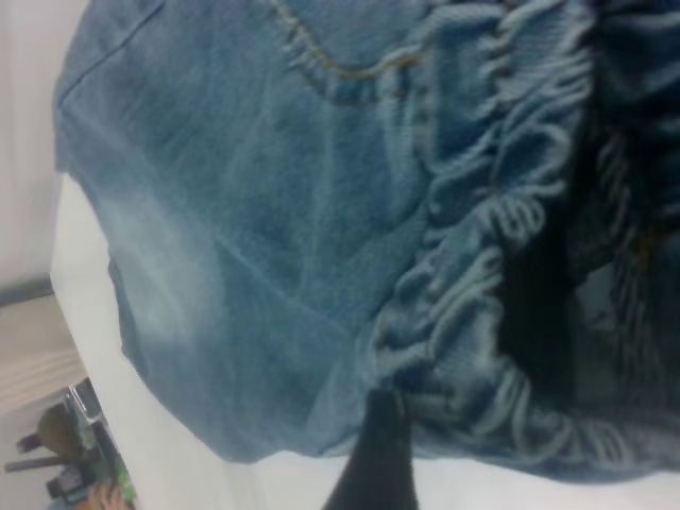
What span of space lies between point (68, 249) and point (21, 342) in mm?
320

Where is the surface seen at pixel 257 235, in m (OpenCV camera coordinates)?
(-0.031, -0.010, 0.255)

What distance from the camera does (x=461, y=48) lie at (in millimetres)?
155

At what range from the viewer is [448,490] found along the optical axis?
0.814 feet

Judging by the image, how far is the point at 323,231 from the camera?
215mm

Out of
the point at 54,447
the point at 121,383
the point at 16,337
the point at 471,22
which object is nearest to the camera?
the point at 471,22

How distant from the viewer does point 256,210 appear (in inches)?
9.98

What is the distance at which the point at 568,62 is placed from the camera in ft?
0.458

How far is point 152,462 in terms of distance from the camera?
2.273 ft

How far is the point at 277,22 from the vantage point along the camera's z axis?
0.739 feet

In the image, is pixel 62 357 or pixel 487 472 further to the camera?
pixel 62 357

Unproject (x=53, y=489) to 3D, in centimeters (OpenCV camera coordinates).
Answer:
(-105.3, 85.5, 244.2)

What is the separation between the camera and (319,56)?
208 millimetres

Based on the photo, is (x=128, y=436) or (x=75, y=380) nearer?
(x=128, y=436)

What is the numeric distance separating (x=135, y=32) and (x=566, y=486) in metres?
0.277

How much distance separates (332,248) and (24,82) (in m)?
0.454

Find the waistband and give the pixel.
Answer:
(490, 223)

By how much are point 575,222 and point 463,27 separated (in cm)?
5.3
